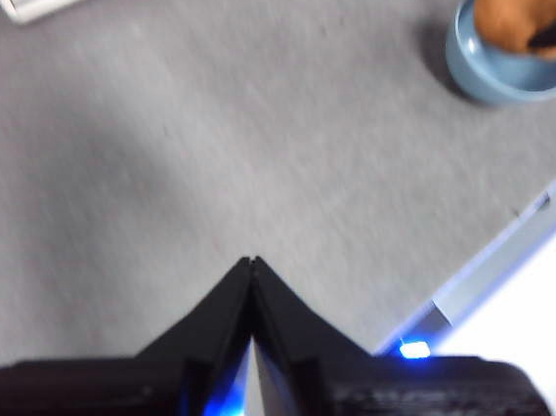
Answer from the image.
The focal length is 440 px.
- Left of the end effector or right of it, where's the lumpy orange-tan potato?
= right
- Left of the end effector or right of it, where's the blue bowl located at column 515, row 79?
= right
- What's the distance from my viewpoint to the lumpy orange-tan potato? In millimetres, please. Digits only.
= 397
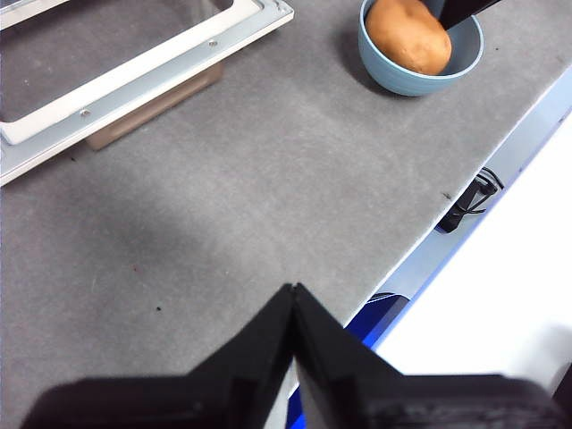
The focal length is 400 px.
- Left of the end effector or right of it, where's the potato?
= right
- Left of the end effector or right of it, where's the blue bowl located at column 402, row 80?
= right
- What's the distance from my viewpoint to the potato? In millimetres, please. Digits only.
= 378
